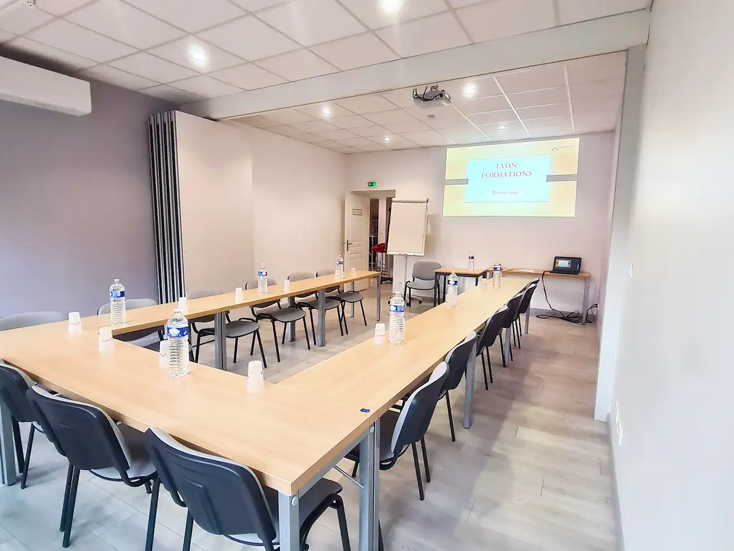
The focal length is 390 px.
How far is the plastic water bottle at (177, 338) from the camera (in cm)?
190.8
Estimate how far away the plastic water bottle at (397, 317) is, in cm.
242.2
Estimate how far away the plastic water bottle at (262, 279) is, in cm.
416.8
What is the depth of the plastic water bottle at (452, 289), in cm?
360.5
